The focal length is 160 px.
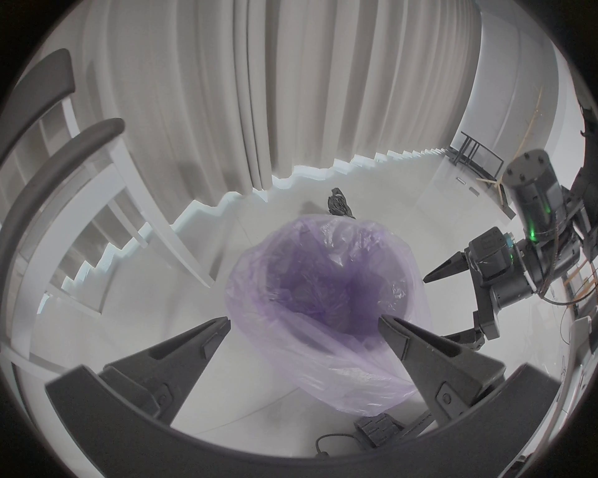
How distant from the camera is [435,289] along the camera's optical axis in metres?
0.442

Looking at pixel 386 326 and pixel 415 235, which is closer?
pixel 386 326

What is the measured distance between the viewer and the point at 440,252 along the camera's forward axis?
0.545 metres

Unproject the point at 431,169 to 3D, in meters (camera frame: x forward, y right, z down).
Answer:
(1.109, 1.171, -0.628)

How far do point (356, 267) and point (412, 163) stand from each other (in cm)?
137.8

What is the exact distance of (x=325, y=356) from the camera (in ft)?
0.460

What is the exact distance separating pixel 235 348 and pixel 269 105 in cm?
79.9

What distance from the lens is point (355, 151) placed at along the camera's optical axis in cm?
86.6

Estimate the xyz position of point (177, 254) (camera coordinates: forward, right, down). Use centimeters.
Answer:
(28.9, -26.0, 3.1)

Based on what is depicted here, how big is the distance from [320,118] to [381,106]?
440 mm

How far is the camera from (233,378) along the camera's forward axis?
0.932ft

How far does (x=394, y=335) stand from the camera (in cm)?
6.8

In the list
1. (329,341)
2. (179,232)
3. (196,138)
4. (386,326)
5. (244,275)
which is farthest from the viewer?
(179,232)

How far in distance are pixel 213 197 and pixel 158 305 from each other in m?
0.427

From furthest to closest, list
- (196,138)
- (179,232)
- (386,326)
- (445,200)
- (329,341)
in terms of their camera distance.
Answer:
1. (445,200)
2. (179,232)
3. (196,138)
4. (329,341)
5. (386,326)

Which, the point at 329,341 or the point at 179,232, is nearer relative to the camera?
the point at 329,341

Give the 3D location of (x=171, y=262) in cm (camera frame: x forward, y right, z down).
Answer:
(46.3, -44.5, 7.7)

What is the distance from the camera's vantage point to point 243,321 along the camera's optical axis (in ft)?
0.542

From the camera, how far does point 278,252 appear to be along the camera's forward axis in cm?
24.0

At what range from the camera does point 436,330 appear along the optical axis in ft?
1.172

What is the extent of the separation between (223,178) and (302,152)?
16.09 inches

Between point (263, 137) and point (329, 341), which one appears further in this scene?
point (263, 137)

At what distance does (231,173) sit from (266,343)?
0.611m
